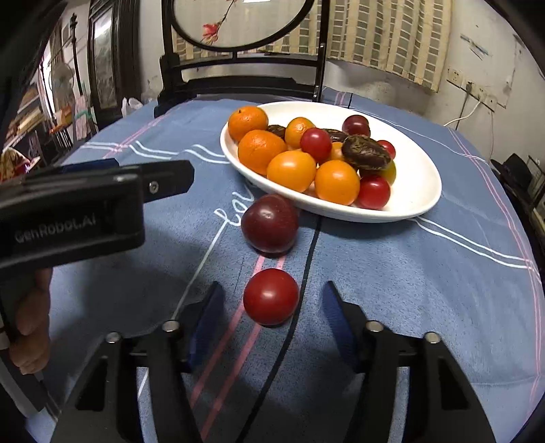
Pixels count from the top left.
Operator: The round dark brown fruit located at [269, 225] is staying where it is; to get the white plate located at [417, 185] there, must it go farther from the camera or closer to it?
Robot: Closer
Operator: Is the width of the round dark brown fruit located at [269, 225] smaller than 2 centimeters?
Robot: No
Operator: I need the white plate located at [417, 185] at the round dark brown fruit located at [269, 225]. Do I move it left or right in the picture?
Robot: Left
